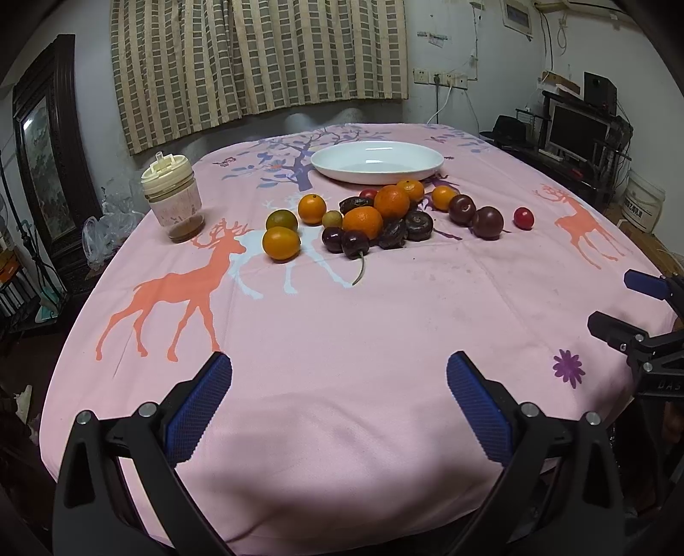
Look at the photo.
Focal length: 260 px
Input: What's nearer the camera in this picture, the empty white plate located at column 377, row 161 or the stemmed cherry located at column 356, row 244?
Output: The stemmed cherry.
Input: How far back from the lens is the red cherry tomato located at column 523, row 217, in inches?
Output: 11.5 in, roughly.
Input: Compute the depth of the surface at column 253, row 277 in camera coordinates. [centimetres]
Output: Roughly 26.6 cm from the viewpoint.
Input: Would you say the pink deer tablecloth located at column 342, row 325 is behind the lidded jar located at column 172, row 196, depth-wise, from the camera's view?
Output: Nope.
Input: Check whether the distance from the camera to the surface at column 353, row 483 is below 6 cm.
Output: Nope.
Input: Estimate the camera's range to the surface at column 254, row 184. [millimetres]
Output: The depth is 469 mm.
